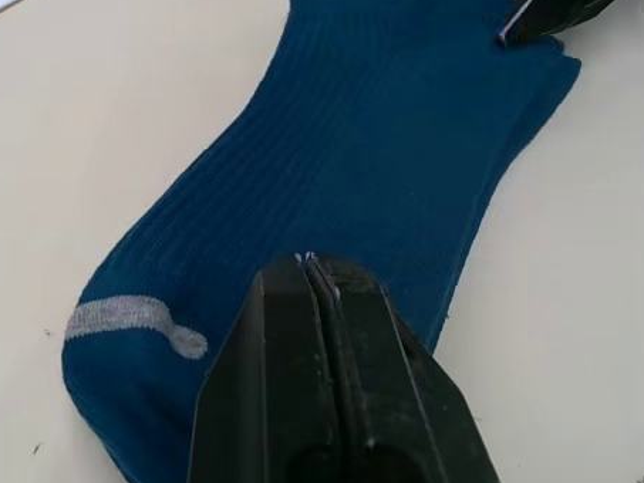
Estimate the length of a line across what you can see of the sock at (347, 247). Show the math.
Physical span ≈ 7.5 cm
Opposite edges: (206, 151), (444, 314)
Span in the image = √((444 − 206)² + (314 − 151)²) = 288 px
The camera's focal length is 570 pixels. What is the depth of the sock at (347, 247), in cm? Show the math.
Distance from the camera = focal length × physical span / span in the image = 570 × 7.5 / 288 = 14.8 cm
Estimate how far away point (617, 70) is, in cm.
18.8
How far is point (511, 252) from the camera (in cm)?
14.6
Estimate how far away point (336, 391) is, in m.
0.062
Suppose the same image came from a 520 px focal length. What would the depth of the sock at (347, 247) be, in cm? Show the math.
Distance from the camera = focal length × physical span / span in the image = 520 × 7.5 / 288 = 13.5 cm
